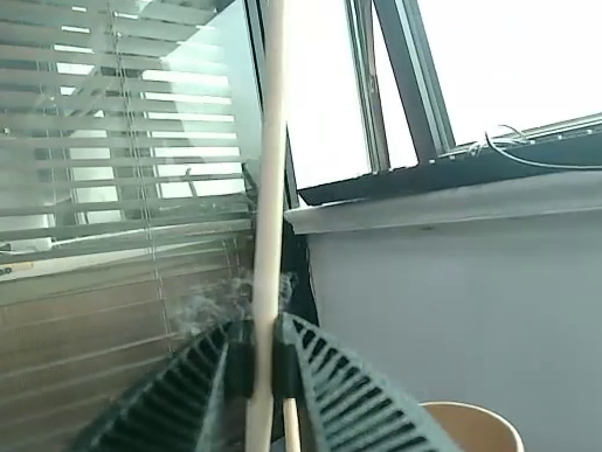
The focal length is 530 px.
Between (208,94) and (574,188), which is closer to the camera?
(574,188)

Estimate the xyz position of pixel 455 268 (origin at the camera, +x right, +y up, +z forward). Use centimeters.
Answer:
(14.3, -3.9, 48.6)

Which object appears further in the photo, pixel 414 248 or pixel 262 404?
pixel 414 248

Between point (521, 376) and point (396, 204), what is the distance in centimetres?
18.5

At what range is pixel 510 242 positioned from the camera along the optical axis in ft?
1.424

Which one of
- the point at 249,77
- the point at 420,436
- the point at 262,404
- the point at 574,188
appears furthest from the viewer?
the point at 249,77

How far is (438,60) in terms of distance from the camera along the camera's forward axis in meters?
0.607

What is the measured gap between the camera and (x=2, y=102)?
507 millimetres

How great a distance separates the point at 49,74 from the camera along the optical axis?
533 mm

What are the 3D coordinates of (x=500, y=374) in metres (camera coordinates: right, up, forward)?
(0.176, -0.131, 0.464)

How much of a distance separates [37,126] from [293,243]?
308mm

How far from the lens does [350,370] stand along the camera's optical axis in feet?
0.338

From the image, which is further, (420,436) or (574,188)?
(574,188)

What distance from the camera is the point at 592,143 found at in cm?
34.0

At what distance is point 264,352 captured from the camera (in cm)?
12.4

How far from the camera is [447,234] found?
0.487 m

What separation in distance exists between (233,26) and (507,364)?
0.488 metres

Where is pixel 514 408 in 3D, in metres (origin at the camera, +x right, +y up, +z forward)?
(0.186, -0.158, 0.458)

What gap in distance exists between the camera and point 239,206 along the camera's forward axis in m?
0.628

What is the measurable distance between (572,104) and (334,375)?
0.536m

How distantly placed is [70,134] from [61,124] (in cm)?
1.3

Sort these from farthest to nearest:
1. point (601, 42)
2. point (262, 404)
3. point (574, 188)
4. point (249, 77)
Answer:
point (249, 77) → point (601, 42) → point (574, 188) → point (262, 404)

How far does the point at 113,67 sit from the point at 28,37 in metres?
0.082
